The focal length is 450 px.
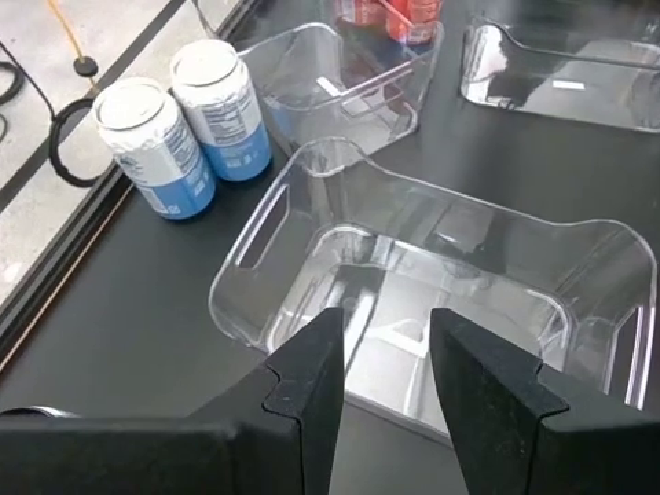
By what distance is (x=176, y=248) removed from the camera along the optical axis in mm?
430

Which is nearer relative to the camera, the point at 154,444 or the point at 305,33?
the point at 154,444

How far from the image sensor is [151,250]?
0.431m

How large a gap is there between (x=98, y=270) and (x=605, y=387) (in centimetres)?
42.6

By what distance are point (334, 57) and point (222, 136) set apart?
223mm

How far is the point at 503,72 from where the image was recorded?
46.6 cm

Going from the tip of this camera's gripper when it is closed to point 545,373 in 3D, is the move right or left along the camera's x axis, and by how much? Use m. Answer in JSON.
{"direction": "right", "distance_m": 0.018}

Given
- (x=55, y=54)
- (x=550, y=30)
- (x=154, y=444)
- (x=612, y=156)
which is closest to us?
(x=154, y=444)

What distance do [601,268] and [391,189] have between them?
0.539 feet

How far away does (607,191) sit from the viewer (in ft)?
1.377

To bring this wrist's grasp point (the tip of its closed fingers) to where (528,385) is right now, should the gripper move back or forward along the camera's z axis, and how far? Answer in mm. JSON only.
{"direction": "back", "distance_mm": 44}

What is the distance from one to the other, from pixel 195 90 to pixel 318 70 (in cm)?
21.3

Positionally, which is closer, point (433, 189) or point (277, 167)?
point (433, 189)

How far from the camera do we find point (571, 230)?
0.304 metres

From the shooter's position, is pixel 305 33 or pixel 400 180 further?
pixel 305 33

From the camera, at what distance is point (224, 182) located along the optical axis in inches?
18.17

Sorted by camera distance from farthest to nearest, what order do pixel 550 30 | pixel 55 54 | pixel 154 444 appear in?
pixel 55 54 > pixel 550 30 > pixel 154 444

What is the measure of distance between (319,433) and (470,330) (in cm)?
3.6

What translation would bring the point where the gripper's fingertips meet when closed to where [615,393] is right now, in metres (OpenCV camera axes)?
(0.155, 0.067, 0.147)

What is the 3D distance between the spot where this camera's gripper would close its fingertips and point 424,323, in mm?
274

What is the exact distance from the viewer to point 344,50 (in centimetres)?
54.5

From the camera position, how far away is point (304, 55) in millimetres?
548

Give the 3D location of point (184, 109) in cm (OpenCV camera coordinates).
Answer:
(-11.9, -11.4, 37.4)

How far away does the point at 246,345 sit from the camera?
1.200 ft

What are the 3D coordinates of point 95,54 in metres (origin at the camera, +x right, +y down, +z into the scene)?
(-0.983, -0.812, 1.917)

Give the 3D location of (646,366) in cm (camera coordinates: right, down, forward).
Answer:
(17.7, 6.6, 23.6)

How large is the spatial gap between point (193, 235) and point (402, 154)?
22.5cm
